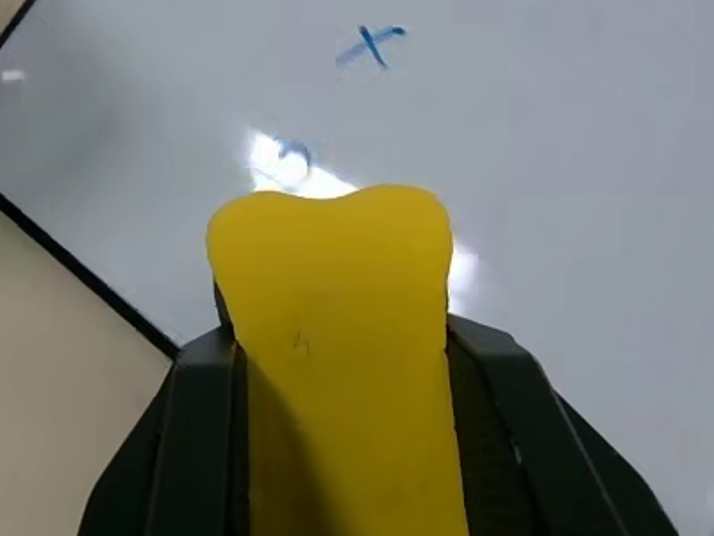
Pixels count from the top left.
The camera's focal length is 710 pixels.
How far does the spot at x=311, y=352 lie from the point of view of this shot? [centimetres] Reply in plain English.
The depth of the spot at x=311, y=352 is 9 cm.
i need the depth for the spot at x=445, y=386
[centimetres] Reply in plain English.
The spot at x=445, y=386 lies at roughly 9 cm from the camera.
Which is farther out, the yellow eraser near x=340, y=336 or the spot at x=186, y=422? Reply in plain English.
Of the yellow eraser near x=340, y=336 and the spot at x=186, y=422, the one with the larger depth is the yellow eraser near x=340, y=336.
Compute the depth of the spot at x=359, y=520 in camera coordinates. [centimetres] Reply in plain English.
Relative to the camera, the spot at x=359, y=520 sits at a depth of 8 cm.
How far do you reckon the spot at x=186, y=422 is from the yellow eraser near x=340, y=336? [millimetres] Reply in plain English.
As the crow flies, the spot at x=186, y=422 to the yellow eraser near x=340, y=336 is 27 mm.
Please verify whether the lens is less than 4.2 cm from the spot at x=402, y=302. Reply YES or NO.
NO.
